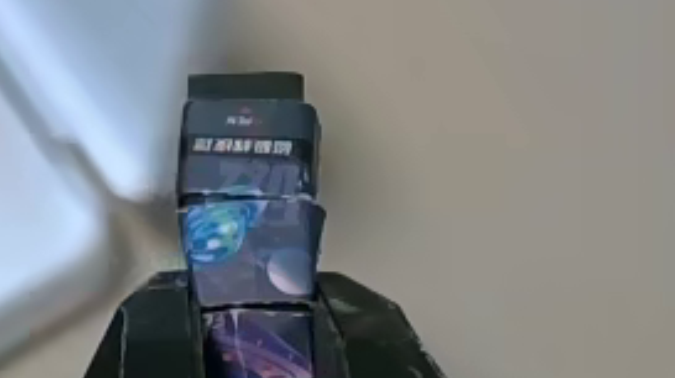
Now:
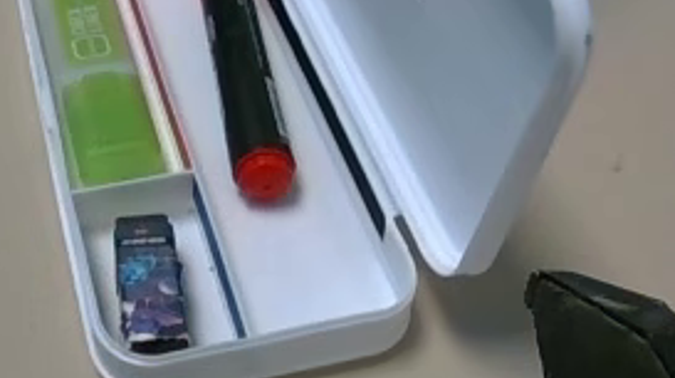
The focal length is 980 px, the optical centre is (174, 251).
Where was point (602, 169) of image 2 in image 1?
[279, 11]
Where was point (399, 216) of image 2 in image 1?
[72, 141]
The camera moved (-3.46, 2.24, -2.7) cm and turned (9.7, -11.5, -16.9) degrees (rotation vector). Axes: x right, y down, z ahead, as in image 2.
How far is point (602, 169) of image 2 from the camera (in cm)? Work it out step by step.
In image 1: (279, 11)
Lens distortion: small
Corrected for the turn = (279, 11) rotated by (-9.7, 11.5, 16.9) degrees = (521, 243)
Parallax in x = 521 − 602 = -81 px
Pixels from centre = 521 − 174 = 347 px
Depth = (focal length × move right − pixels from centre × move ahead) ÷ parallax = (980 × (-3.46) − 347 × (-2.7)) ÷ (-81) = (-3390.8 − (-936.9)) ÷ (-81) = -2453.9 ÷ (-81) = 30.3 cm
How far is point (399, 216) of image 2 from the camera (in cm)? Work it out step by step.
In image 1: (72, 141)
Lens distortion: small
Corrected for the turn = (72, 141) rotated by (-9.7, 11.5, 16.9) degrees = (279, 310)
Parallax in x = 279 − 399 = -120 px
Pixels from centre = 279 − 174 = 105 px
Depth = (focal length × move right − pixels from centre × move ahead) ÷ parallax = (980 × (-3.46) − 105 × (-2.7)) ÷ (-120) = (-3390.8 − (-283.5)) ÷ (-120) = -3107.3 ÷ (-120) = 25.9 cm
